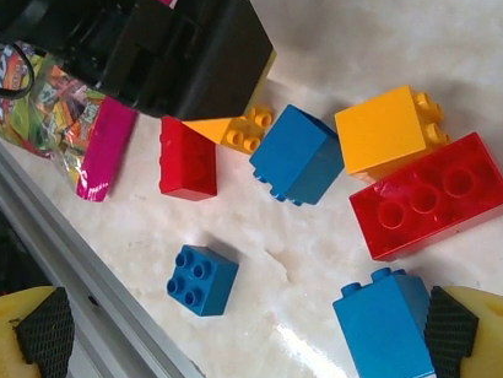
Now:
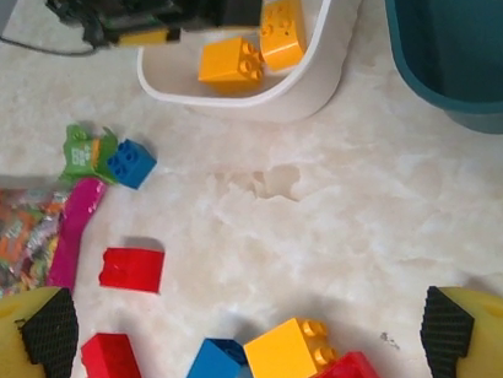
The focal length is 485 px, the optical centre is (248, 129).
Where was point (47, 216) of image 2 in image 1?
out of view
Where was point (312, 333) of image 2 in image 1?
[427, 106]
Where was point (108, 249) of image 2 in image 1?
hidden
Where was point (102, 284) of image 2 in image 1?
hidden
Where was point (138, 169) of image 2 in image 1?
out of view
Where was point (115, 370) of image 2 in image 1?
[185, 135]
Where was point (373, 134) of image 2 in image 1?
out of view
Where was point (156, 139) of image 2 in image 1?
out of view
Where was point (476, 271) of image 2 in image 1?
out of view
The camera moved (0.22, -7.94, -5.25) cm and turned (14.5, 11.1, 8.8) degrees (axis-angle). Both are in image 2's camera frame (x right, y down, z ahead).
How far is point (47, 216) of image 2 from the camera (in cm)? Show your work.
Same point in image 1: out of view, so can't triangulate
Depth ≈ 43.9 cm
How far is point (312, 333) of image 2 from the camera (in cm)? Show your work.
Same point in image 1: (427, 106)
Lens distortion: small
Corrected for the turn = (427, 106) rotated by (-14.5, -11.1, -8.8) degrees = (332, 209)
Parallax in y = 209 - 333 = -124 px
Pixels from centre = 209 - 129 = 80 px
Depth = (focal length · move down - pixels from centre · move ahead) / parallax = (485 · (-7.94) - 80 · (-5.25)) / (-124) = (-3850.9 - (-420)) / (-124) = -3430.9 / (-124) = 27.7 cm
